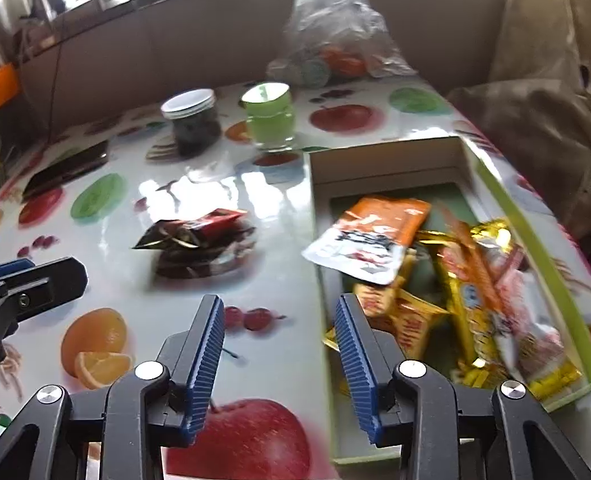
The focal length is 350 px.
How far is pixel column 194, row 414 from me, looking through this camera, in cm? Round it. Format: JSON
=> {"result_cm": 7}
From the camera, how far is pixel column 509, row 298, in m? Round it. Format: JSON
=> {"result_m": 0.16}
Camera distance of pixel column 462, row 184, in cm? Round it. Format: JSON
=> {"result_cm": 28}
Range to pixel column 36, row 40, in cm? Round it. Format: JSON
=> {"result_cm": 52}
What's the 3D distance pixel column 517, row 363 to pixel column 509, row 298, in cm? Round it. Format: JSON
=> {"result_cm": 4}
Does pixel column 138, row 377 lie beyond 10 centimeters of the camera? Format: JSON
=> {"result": false}
